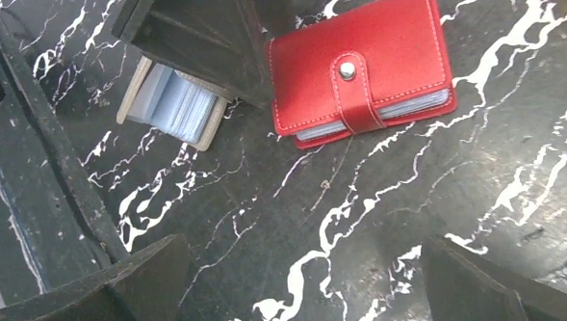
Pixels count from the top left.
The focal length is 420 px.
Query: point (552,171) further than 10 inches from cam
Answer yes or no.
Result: no
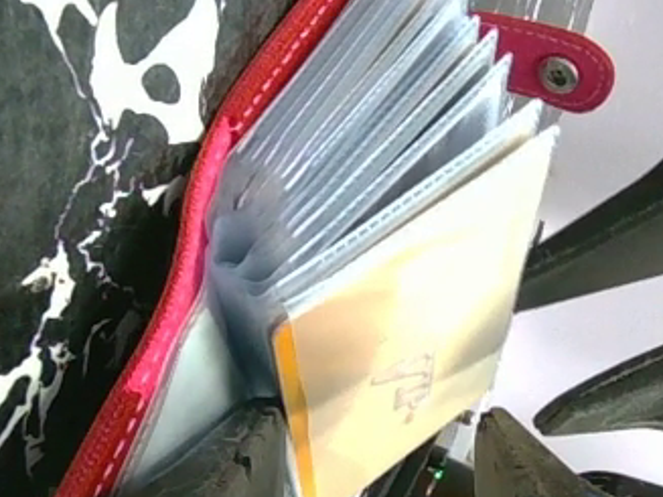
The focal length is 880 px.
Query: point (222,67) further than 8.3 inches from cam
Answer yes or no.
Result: no
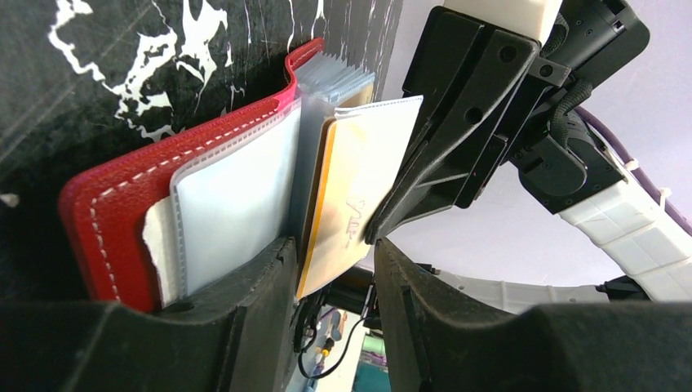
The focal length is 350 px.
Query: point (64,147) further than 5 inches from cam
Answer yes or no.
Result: no
